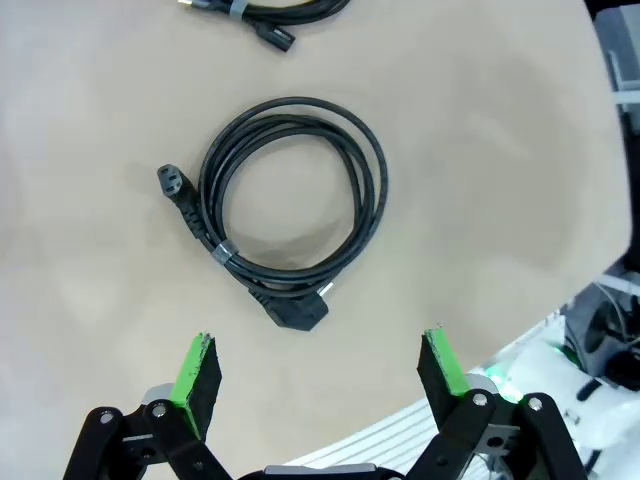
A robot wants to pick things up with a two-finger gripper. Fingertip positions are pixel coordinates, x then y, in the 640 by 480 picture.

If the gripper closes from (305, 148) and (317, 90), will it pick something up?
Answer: Yes

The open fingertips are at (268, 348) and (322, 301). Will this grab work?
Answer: No

